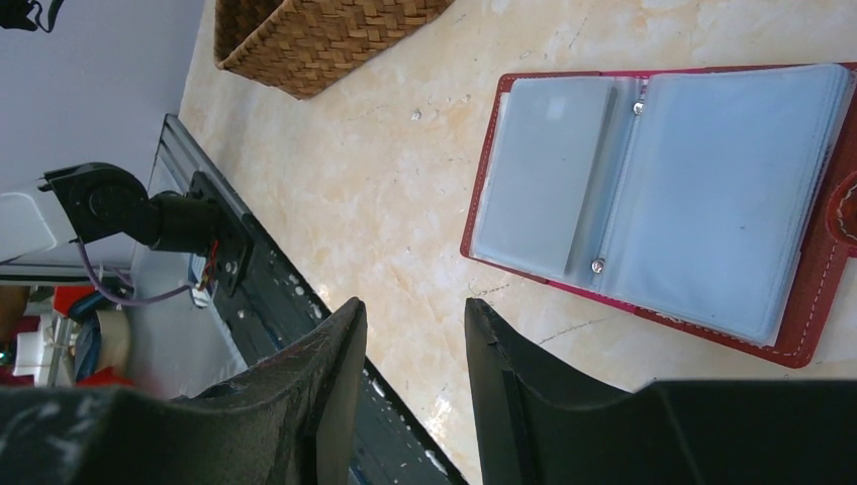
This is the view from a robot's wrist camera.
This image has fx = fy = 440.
Query: Which side edge of the frame is the red card holder at (814,300) farthest from: right or left?
Result: left
Query: Suppose the picture is rotated 270 degrees clockwise. Is the wicker basket at (293,42) then in the top or bottom half?
Result: bottom
Query: After turning this image 90 degrees to the left, is the red card holder at (814,300) in the top or bottom half?
Result: top
